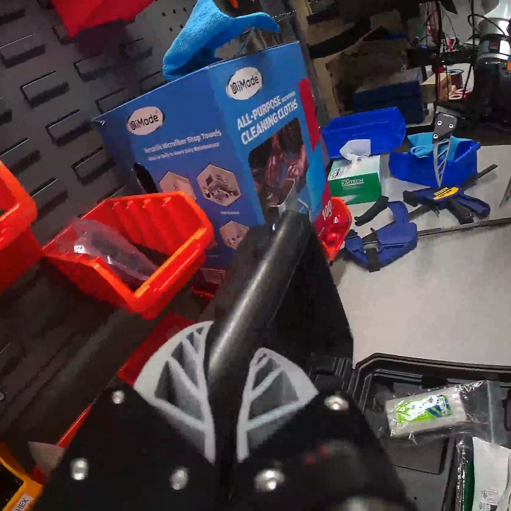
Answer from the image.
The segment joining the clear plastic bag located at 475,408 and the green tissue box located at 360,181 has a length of 524 mm.
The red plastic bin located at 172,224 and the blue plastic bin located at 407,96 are 962 mm apart.
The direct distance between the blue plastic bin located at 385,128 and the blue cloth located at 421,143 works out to 102 mm.
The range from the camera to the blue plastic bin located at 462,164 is 542 mm.
